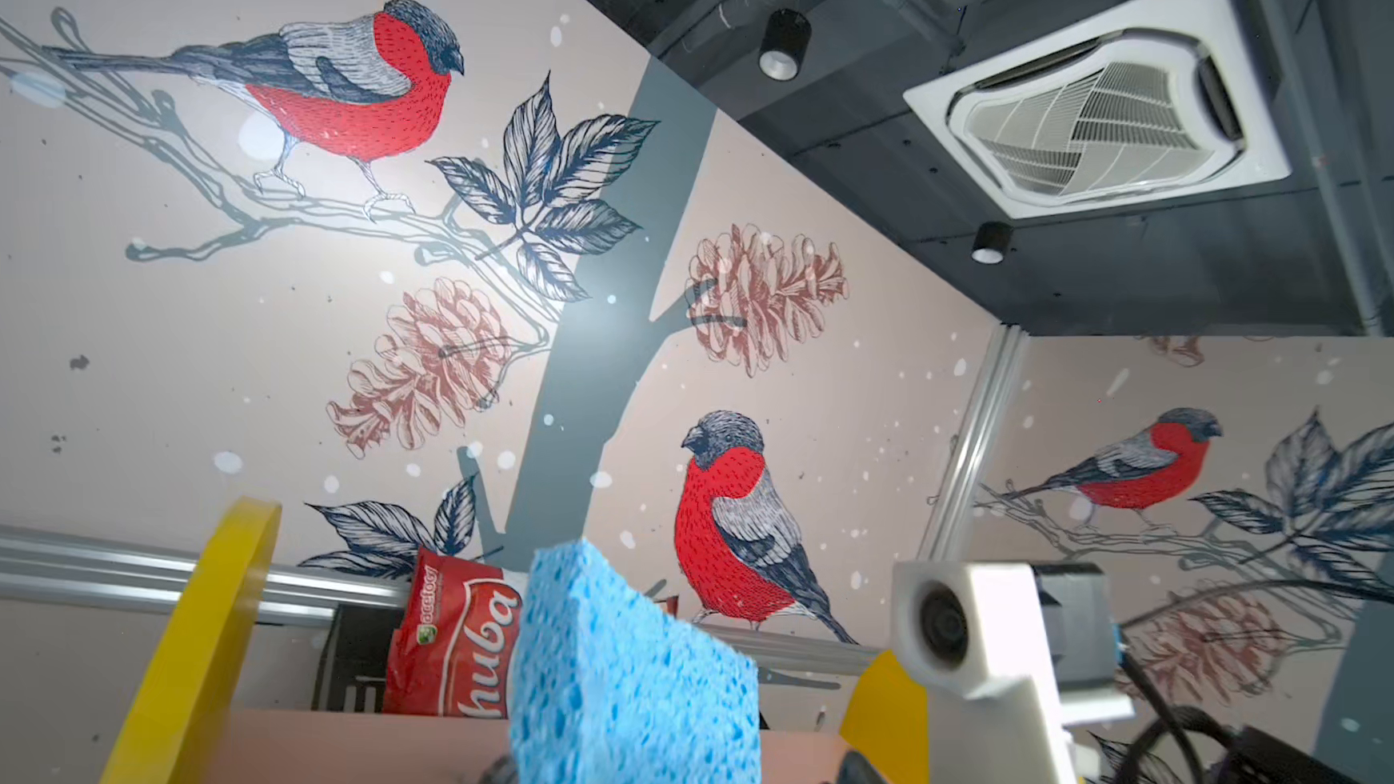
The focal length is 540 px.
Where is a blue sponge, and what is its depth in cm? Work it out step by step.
Pixel: (633, 710)
Opposite edges: (512, 747), (760, 758)
Apparent span = sqrt((760 - 512)^2 + (758 - 747)^2) = 248 px
Actual span: about 5.7 cm
Depth = focal length * actual span / apparent span = 540 * 5.7 / 248 = 12.4 cm
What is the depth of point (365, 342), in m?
0.450
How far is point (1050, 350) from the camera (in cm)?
80.0
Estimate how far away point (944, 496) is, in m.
0.862
